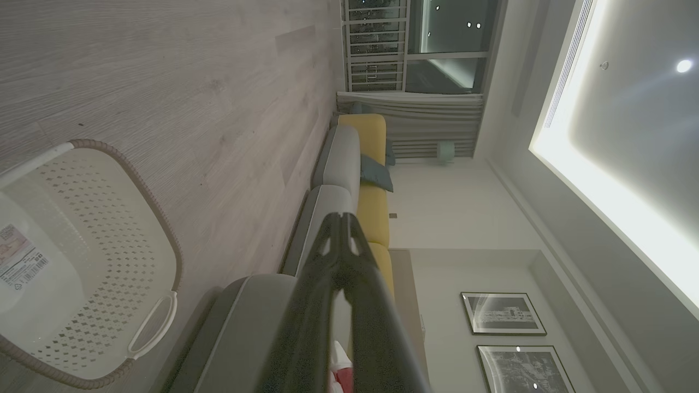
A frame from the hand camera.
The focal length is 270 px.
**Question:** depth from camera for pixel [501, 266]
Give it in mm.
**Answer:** roughly 2990 mm

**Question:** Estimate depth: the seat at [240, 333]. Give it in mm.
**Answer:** roughly 670 mm

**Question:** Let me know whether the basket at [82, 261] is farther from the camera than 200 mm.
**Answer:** yep

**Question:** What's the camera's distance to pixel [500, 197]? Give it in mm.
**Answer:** roughly 3644 mm

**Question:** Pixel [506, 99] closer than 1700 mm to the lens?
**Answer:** nope

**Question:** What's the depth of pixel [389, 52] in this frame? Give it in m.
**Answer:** roughly 4.021 m

